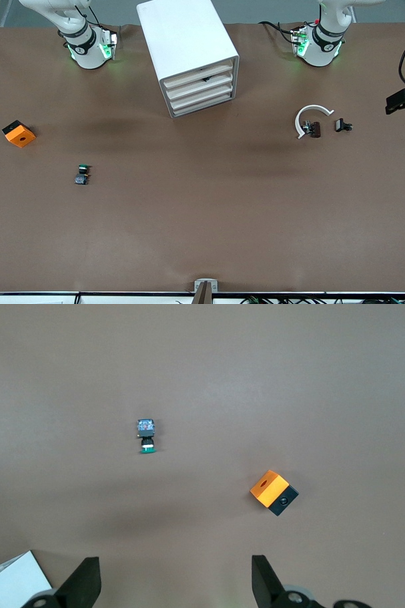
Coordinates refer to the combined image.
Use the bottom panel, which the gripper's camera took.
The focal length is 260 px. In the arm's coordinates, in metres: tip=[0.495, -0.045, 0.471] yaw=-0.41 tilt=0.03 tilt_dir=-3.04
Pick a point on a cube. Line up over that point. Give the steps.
Cube: pixel (273, 493)
Going straight down, the gripper lands at: (192, 464)
Offset right in the image ≈ 0.179 m
Offset up in the image ≈ -0.058 m
Image right, in the arm's axes = (cos(yaw), sin(yaw)) = (cos(-0.41), sin(-0.41)) = (0.917, -0.399)
Image up, in the arm's axes = (-sin(yaw), cos(yaw)) = (0.399, 0.917)
Move = offset right × image right + offset up × image up = 0.179 × (0.917, -0.399) + (-0.058) × (0.399, 0.917) = (0.141, -0.125) m
New position = tip + move = (0.495, -0.045) + (0.141, -0.125) = (0.636, -0.170) m
Length of the move = √(0.141² + (-0.125)²) = 0.188 m
Lined up already (within 0.02 m)? 0.188 ≥ 0.02, so no
